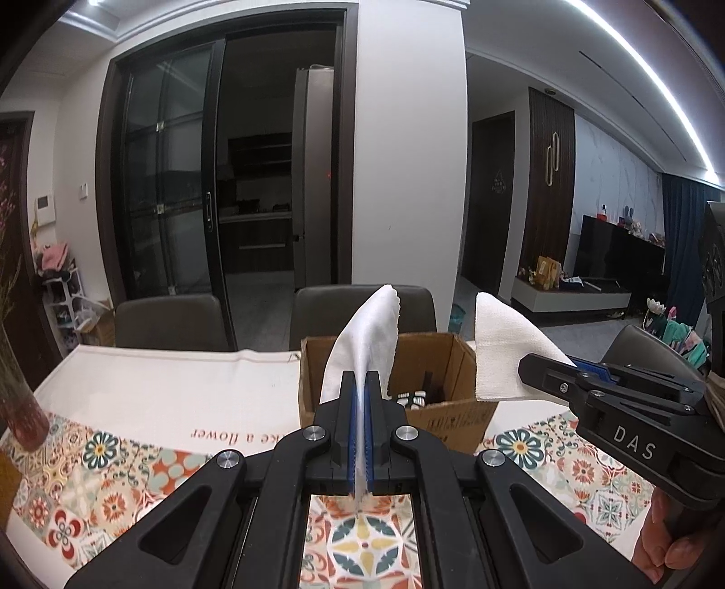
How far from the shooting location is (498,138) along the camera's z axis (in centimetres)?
237.1

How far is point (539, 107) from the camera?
1.68 meters

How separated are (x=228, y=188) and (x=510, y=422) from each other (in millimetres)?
3723

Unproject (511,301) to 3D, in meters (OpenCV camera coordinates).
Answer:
(1.529, -0.068, 2.513)

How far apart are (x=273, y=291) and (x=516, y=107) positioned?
126.35 inches

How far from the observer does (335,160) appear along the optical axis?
1.22 metres

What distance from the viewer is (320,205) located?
1.44m

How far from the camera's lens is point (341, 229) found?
1.33m

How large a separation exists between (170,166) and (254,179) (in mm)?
2130

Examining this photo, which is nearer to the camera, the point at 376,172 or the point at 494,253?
the point at 376,172

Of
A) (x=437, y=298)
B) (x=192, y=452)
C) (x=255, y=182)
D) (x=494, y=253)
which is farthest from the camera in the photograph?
(x=255, y=182)

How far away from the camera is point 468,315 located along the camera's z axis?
97.74 inches

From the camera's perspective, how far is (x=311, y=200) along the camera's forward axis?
4.770ft

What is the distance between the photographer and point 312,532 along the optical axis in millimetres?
255

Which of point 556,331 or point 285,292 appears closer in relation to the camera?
point 556,331

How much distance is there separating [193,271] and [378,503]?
61.89 inches

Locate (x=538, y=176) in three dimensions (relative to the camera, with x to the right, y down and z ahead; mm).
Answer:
(1656, -1214, 1977)

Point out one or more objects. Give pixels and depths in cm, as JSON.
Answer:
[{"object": "tabletop", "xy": [149, 385], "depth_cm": 46.1}, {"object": "smooth white cloth", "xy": [367, 335], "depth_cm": 12.7}]
